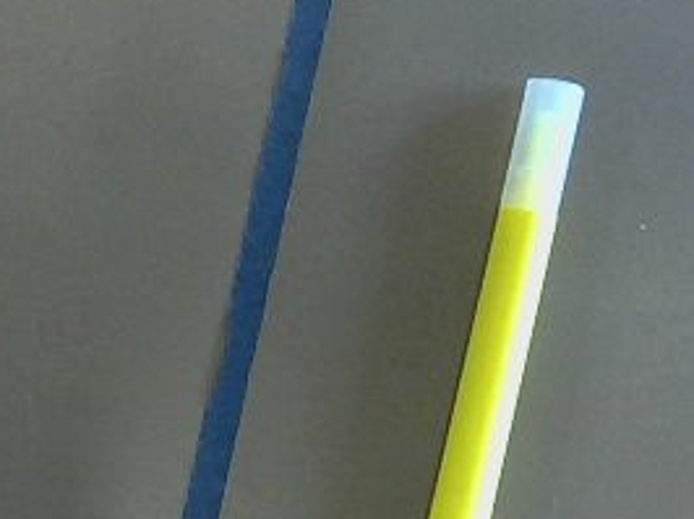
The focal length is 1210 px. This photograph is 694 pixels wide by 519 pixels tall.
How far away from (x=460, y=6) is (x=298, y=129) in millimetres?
56

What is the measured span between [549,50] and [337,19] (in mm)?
59

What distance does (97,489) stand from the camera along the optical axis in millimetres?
333

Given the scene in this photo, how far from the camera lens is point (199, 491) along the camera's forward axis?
1.101 feet

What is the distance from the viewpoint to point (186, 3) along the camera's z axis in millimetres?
331

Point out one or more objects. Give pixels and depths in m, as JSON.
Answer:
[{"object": "yellow pen", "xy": [504, 329], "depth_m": 0.330}]

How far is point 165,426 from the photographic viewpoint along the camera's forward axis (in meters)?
0.334

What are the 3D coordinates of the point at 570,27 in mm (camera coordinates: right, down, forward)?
(61, -64, 339)

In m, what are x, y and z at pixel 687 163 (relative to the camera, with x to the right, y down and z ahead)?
(0.093, -0.027, 0.343)

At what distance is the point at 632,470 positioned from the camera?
344 millimetres

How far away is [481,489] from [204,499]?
0.248 feet

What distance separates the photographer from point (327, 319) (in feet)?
1.105

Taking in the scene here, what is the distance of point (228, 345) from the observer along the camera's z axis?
1.099 feet

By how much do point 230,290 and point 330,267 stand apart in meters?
0.028

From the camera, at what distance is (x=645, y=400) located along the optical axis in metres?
0.344
